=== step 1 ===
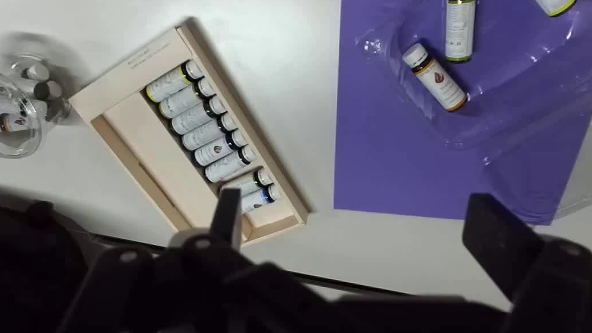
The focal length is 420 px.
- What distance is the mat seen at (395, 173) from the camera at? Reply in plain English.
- Maybe 512 millimeters.
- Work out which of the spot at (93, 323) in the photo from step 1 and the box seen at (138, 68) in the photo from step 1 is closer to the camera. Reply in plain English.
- The spot at (93, 323) in the photo from step 1 is closest.
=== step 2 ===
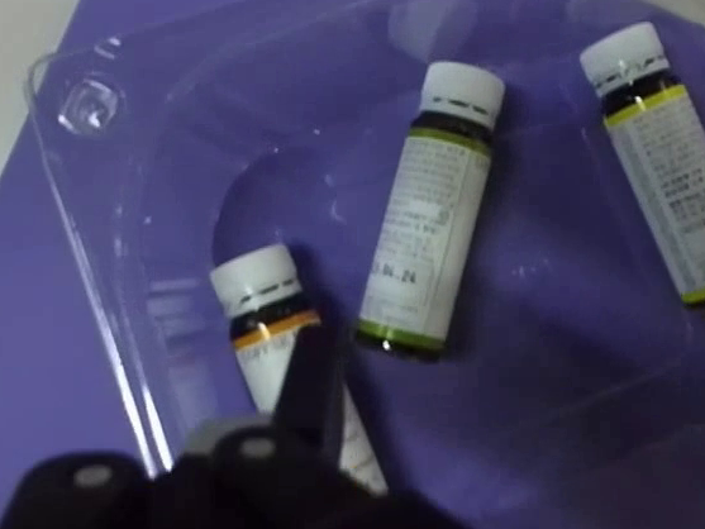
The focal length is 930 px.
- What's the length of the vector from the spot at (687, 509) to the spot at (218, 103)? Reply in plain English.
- Somewhere around 176 millimeters.
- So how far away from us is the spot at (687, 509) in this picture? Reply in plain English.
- Estimated at 259 millimeters.
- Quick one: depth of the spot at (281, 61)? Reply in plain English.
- Depth: 265 millimeters.
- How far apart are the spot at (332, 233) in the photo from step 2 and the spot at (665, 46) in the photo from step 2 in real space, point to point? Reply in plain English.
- Close to 112 millimeters.
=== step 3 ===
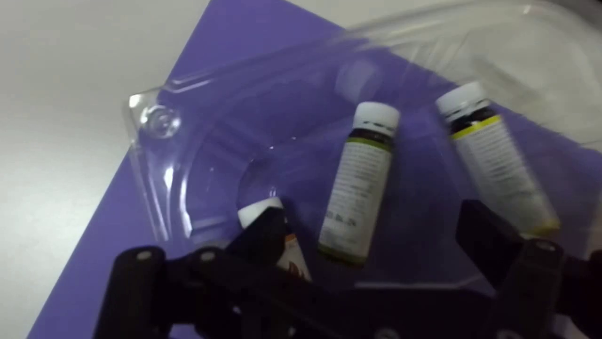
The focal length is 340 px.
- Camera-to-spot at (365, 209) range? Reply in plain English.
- The depth is 161 millimeters.
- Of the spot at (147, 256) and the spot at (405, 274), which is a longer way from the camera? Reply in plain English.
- That's the spot at (405, 274).
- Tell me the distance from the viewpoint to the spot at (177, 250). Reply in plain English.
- That's 105 millimeters.
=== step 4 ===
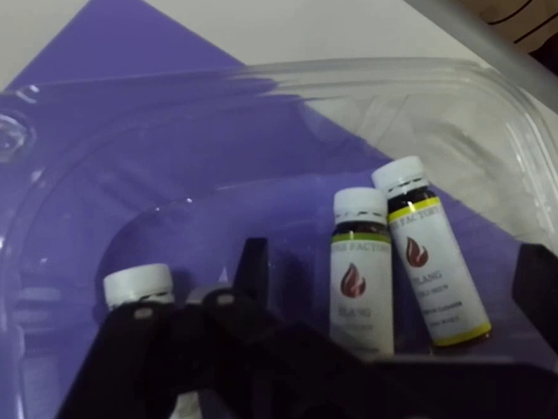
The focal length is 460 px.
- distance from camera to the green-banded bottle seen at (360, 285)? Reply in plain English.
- It's about 172 millimeters away.
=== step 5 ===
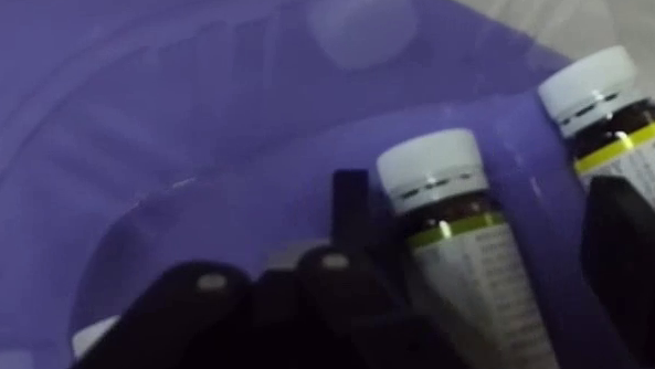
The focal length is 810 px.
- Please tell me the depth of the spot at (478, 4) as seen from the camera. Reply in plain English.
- I'd estimate 198 millimeters.
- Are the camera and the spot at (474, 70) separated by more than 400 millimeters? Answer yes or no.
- No
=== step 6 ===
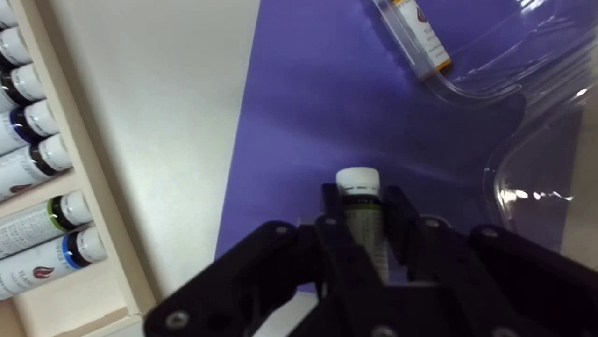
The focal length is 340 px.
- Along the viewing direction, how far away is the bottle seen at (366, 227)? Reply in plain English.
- The bottle seen at (366, 227) sits about 158 millimeters away.
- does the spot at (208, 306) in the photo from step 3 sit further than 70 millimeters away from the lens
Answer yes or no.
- Yes
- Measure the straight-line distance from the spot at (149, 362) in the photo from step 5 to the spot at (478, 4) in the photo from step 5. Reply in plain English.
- 132 millimeters or so.
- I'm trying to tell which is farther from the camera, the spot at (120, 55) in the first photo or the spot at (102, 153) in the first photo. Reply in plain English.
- The spot at (102, 153) in the first photo is further away.
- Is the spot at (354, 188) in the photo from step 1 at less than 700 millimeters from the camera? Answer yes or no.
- Yes
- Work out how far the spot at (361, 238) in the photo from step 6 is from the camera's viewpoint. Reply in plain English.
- The camera is 156 millimeters from the spot at (361, 238) in the photo from step 6.
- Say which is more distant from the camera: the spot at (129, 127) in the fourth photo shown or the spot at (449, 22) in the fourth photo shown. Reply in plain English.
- Farther: the spot at (449, 22) in the fourth photo shown
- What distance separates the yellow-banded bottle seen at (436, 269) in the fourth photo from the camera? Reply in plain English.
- 176 millimeters.
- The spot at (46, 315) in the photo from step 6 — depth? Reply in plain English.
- Somewhere near 222 millimeters.
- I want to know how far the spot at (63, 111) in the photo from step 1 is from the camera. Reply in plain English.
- Roughly 523 millimeters.
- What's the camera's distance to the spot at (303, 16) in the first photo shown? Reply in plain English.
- The camera is 433 millimeters from the spot at (303, 16) in the first photo shown.
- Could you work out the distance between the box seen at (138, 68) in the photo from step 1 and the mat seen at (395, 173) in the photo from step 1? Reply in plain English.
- About 327 millimeters.
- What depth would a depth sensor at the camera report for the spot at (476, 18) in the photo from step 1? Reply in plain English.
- Its depth is about 408 millimeters.
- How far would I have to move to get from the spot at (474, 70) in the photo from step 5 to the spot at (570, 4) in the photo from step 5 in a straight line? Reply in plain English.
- That's roughly 33 millimeters.
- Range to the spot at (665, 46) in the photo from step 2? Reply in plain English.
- Estimated at 265 millimeters.
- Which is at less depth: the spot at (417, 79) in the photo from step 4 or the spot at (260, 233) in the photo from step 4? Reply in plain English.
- The spot at (260, 233) in the photo from step 4 is in front.
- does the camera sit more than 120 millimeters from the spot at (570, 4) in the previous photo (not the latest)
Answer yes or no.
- Yes
